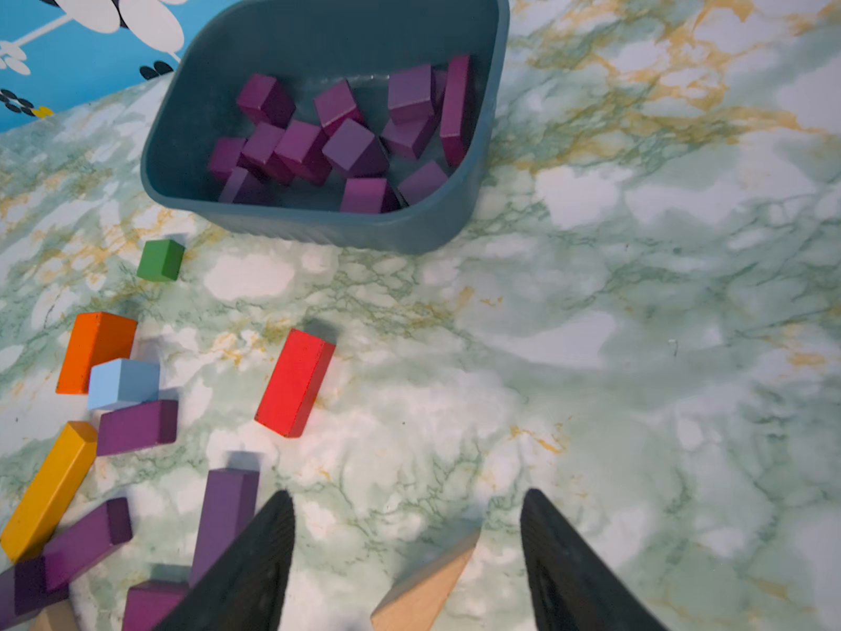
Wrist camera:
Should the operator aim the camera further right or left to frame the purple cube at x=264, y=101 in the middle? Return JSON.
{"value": "left"}
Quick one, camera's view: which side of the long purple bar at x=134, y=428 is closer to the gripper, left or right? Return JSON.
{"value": "right"}
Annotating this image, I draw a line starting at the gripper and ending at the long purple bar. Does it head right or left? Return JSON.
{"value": "left"}
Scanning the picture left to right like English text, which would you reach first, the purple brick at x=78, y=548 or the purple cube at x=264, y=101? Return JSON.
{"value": "the purple brick"}
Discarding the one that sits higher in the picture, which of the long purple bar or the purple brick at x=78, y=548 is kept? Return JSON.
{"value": "the purple brick"}
